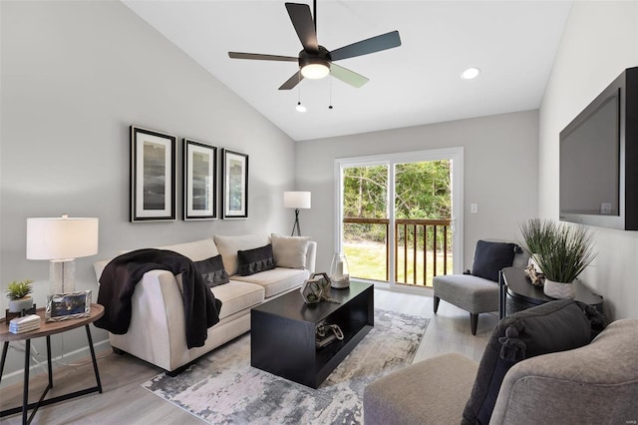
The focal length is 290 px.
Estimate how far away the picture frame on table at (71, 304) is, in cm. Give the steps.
Edge pixels: (45, 309), (91, 303)
True size ≈ 28.4 cm
Size in the image = √((91 - 45)² + (309 - 303)²) = 46 px
Distance = focal length × true size / size in the image = 290 × 28.4 / 46 = 179.0 cm
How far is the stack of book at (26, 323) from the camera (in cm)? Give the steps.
Edge pixels: (8, 328), (40, 320)
True size ≈ 18.2 cm
Size in the image = √((40 - 8)² + (328 - 320)²) = 33 px
Distance = focal length × true size / size in the image = 290 × 18.2 / 33 = 159.9 cm
